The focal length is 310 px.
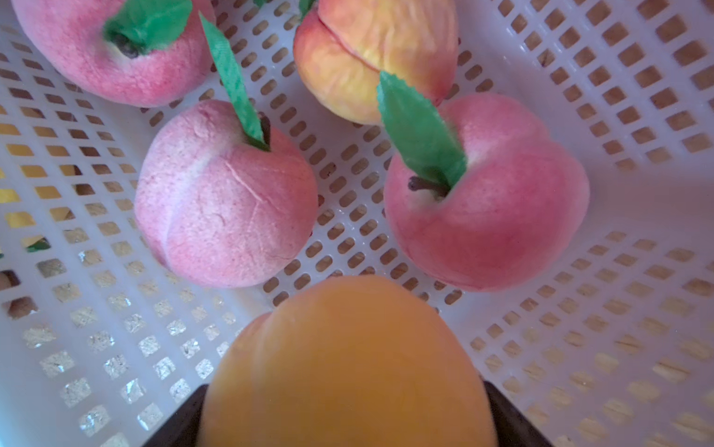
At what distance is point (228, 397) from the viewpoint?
0.069m

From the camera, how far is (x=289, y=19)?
7.09 inches

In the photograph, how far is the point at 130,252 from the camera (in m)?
0.138

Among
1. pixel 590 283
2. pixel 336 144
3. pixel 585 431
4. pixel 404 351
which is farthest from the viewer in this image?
pixel 336 144

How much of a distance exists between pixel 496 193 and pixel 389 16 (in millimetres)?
70

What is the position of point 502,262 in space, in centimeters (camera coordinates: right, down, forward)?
(4.9, 1.2, 10.7)

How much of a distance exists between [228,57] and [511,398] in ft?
0.530

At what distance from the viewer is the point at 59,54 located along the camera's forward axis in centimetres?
12.3

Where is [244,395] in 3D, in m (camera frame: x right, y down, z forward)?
(-0.024, 0.034, 0.067)

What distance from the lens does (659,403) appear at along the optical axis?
99mm

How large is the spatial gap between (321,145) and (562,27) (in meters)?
0.126

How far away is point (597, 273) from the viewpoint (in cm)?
14.7

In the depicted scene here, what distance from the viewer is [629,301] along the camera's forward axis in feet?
0.420

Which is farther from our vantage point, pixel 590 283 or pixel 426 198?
pixel 590 283

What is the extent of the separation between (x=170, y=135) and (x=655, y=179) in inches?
8.31

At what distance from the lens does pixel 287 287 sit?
182 mm

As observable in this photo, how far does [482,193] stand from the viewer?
4.03 inches

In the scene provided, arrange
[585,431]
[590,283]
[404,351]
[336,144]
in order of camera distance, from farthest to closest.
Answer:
[336,144]
[590,283]
[585,431]
[404,351]

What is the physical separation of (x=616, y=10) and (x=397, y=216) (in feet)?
0.378

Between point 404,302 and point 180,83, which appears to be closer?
point 404,302

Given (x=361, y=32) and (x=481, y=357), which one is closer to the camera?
(x=361, y=32)

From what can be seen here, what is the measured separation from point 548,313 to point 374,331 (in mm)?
114

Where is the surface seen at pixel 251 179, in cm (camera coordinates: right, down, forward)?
(-3.9, -1.5, 11.4)
